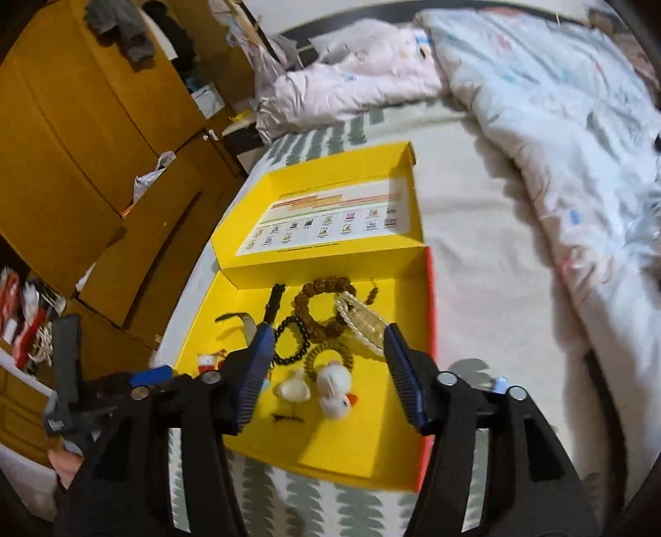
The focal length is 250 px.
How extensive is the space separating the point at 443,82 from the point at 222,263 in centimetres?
82.9

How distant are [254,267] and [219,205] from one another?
3.720 ft

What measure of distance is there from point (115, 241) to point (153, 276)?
24.7cm

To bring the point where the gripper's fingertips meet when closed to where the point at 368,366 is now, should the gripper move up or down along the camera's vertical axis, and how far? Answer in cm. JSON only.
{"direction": "down", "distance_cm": 7.3}

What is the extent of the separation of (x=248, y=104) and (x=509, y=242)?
5.948 feet

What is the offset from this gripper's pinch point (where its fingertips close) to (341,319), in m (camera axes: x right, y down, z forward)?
(0.016, 0.025, 0.162)

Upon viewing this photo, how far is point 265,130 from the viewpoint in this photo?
884mm

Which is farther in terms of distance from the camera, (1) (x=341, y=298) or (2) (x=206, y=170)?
(2) (x=206, y=170)

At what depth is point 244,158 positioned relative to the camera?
4.996 feet

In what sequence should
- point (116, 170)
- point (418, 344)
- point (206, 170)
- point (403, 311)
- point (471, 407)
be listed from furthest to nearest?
point (206, 170) > point (116, 170) > point (403, 311) > point (418, 344) > point (471, 407)

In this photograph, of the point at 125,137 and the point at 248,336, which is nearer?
the point at 248,336

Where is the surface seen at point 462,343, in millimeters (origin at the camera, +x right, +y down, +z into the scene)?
(146, 83, 240)

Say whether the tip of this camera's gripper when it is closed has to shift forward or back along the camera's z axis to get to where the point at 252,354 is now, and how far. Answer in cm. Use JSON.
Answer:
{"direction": "back", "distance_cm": 3.7}

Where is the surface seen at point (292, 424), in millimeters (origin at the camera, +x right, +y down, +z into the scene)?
(-38, 176, 242)

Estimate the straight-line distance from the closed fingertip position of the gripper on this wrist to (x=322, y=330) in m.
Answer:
0.168

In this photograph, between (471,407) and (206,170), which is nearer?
(471,407)

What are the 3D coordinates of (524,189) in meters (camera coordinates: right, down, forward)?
(0.320, -0.124, 0.311)

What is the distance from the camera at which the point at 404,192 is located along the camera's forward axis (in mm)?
386

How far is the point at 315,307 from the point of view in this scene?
344 mm

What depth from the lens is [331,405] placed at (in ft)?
0.669

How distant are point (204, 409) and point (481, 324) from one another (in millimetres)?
279

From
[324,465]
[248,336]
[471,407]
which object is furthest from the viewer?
[248,336]

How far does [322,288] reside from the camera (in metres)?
0.347

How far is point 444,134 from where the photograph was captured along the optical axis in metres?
0.505

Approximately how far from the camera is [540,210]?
10.34 inches

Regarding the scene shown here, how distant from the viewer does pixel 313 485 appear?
0.640 ft

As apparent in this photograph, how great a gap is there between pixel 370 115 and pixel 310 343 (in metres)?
0.671
